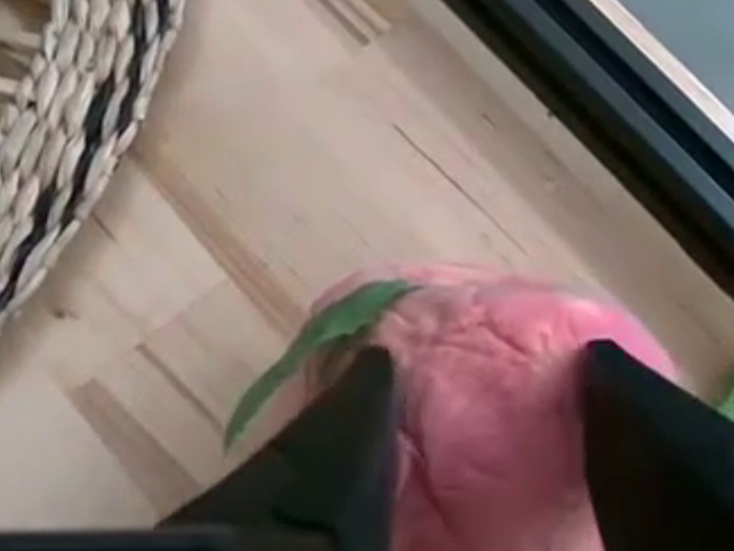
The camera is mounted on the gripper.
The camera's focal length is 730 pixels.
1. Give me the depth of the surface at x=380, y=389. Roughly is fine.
89 millimetres
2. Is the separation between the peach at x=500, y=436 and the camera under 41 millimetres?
no
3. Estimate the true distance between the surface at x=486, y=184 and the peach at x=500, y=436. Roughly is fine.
91 millimetres
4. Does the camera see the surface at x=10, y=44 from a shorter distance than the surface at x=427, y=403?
no
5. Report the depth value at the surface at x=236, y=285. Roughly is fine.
163 millimetres
